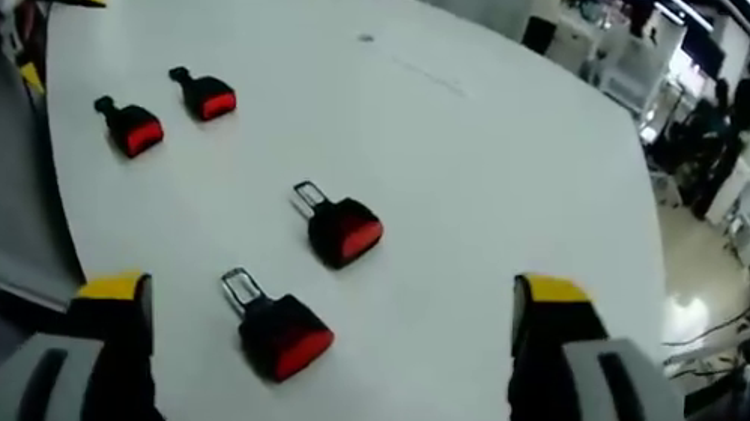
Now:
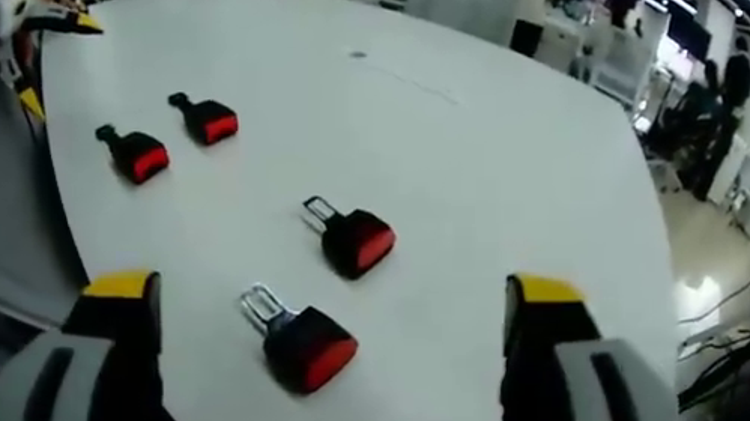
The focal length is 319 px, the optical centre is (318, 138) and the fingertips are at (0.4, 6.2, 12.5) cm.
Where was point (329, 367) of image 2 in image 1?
[303, 357]
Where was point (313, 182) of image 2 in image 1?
[306, 166]
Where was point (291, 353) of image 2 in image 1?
[266, 340]
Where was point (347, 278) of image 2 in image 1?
[331, 267]
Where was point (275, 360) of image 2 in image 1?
[250, 344]
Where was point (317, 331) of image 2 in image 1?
[294, 320]
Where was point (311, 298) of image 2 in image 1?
[291, 285]
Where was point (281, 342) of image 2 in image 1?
[257, 327]
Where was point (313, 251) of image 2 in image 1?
[299, 237]
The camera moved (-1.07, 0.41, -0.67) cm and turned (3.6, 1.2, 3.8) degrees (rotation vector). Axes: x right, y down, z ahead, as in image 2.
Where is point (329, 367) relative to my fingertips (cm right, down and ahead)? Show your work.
In image 1: (303, 357)
Lens distortion: too large to triangulate
Estimated depth ~ 16.6 cm
Right of the camera ~ 0.7 cm
Down from the camera ~ 14.7 cm
Offset = (right, down, depth) - fingertips = (0.7, 14.7, 16.6) - (0.4, 6.2, 12.5) = (0.3, 8.5, 4.1) cm
If I closed now, would that point be between the fingertips? no
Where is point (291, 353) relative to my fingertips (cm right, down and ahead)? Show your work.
In image 1: (266, 340)
Lens distortion: too large to triangulate
Estimated depth ~ 16.7 cm
Right of the camera ~ -1.7 cm
Down from the camera ~ 13.5 cm
Offset = (right, down, depth) - fingertips = (-1.7, 13.5, 16.7) - (0.4, 6.2, 12.5) = (-2.1, 7.3, 4.2) cm
If I closed now, would that point be between the fingertips? no
